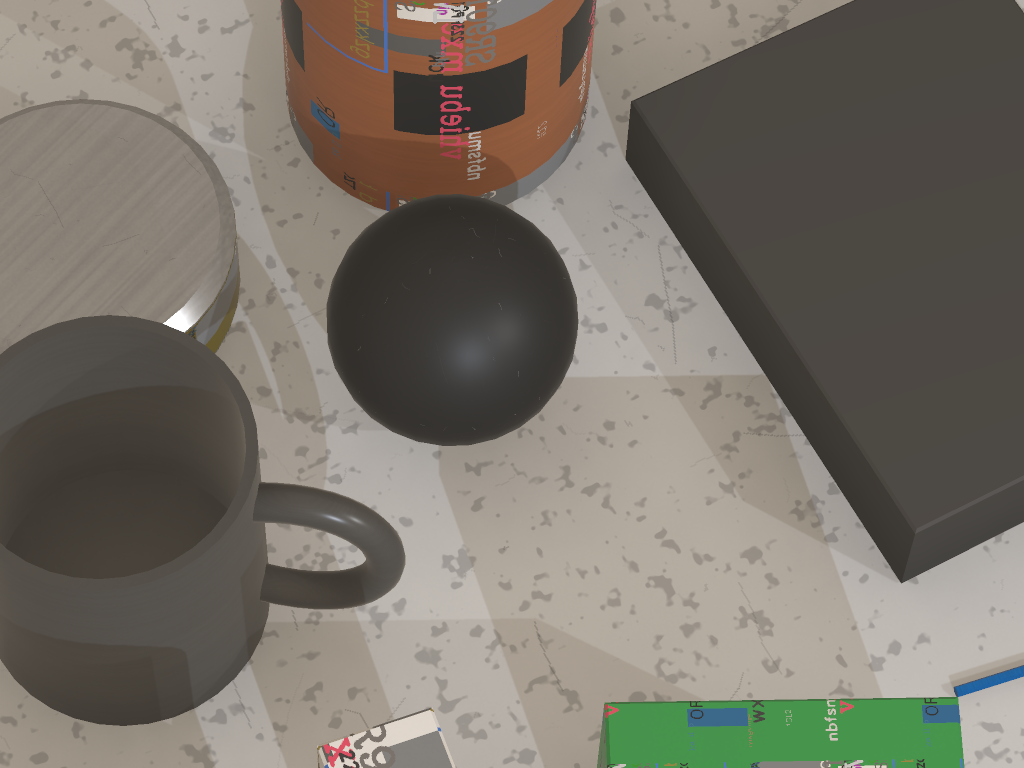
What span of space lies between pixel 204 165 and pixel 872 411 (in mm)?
191

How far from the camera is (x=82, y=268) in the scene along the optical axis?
95.9cm

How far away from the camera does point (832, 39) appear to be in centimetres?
100.2

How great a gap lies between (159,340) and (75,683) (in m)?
0.091

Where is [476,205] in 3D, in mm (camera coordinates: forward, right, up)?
(942, -9, 47)

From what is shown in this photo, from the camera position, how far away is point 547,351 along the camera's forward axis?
93.6cm

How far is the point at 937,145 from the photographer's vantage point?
986 millimetres

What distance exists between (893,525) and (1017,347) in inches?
2.33

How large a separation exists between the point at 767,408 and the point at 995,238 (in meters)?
0.077

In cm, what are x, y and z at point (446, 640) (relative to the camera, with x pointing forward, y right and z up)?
(94.9, -1.7, -6.7)

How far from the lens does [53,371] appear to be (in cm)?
90.9

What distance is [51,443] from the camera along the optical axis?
939 mm

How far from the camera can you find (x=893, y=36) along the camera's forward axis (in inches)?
39.48

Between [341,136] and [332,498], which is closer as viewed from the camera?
[332,498]

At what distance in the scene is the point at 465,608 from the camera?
37.54 inches

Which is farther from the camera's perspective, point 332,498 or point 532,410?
point 532,410

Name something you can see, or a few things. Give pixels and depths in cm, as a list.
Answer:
- mug (135,497): 96.2 cm
